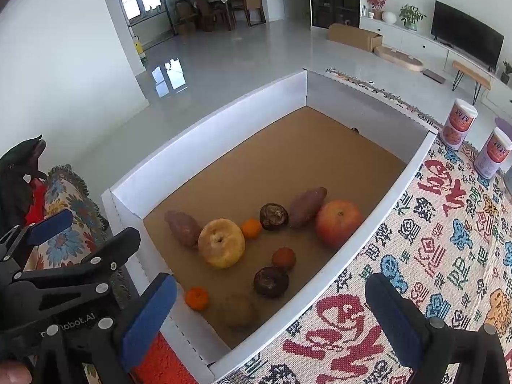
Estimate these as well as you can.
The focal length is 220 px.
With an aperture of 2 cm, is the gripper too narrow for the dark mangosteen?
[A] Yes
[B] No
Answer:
[A] Yes
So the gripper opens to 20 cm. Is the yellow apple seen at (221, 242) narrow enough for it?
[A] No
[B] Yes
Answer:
[B] Yes
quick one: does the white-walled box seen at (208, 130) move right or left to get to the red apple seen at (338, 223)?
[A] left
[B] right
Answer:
[B] right
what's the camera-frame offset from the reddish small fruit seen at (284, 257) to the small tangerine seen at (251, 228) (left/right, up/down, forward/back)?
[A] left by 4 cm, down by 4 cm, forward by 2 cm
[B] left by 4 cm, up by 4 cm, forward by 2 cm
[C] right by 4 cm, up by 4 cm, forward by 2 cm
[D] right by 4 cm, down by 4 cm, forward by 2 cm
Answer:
[B] left by 4 cm, up by 4 cm, forward by 2 cm
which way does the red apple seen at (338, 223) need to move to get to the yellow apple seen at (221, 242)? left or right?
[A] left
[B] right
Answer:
[A] left
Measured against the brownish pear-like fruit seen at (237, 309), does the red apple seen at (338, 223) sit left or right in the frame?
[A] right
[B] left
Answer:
[A] right
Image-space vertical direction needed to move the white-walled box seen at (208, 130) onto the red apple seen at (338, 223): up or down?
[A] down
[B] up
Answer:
[A] down
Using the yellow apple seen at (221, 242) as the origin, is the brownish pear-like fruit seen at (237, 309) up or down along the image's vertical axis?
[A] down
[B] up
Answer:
[A] down
